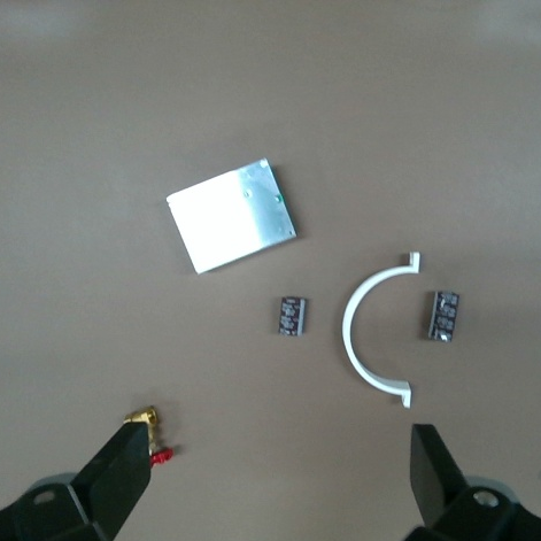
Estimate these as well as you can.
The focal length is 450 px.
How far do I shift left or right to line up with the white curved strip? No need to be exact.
0.12 metres right
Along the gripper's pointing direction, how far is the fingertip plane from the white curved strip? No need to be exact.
0.41 metres
